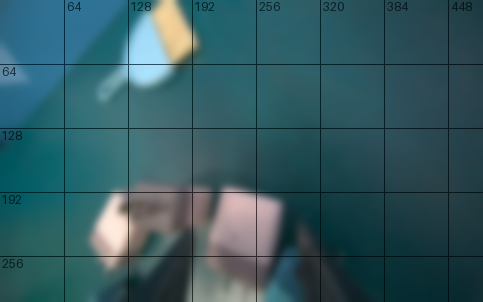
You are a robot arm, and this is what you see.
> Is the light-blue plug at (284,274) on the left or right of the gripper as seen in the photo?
right
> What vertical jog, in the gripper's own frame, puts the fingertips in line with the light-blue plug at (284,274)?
0.9 centimeters down
